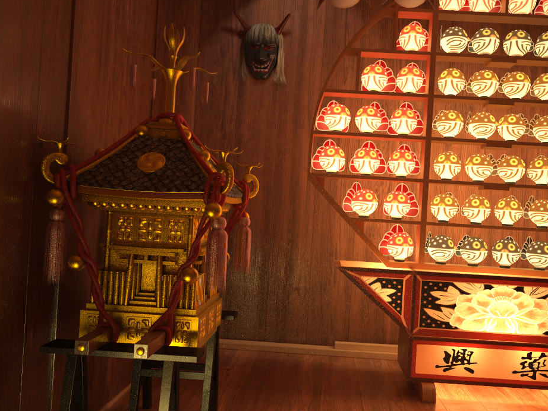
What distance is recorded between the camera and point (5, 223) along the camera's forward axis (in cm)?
152

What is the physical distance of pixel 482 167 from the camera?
8.62 ft

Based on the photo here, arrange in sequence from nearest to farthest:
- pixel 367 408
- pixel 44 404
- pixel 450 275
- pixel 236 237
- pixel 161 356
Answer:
pixel 161 356, pixel 44 404, pixel 236 237, pixel 367 408, pixel 450 275

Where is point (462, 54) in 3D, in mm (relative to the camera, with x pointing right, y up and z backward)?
(975, 780, -2655)

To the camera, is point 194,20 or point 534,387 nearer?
point 534,387

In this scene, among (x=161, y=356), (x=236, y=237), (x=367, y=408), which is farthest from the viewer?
(x=367, y=408)

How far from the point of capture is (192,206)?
1.69m

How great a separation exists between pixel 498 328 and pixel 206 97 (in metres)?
1.76

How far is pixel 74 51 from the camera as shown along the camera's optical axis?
1.83 m

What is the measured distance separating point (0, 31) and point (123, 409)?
5.13 ft

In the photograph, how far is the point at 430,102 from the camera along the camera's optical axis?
2.67m

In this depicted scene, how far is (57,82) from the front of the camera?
1.75m

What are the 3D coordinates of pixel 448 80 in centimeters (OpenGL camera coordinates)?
(90, 65, -266)

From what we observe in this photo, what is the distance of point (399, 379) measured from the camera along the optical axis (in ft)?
9.19

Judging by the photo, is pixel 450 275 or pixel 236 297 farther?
pixel 236 297

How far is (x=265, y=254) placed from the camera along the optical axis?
3378 mm

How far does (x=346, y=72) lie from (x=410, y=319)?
1632 mm

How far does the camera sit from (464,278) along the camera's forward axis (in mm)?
2518

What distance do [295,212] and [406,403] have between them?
1.37 meters

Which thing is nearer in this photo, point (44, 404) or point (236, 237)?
point (44, 404)

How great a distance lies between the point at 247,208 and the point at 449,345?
1.51 m

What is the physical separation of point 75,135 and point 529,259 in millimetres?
2222

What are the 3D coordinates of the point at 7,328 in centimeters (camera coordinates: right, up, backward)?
(-76, -35, -156)
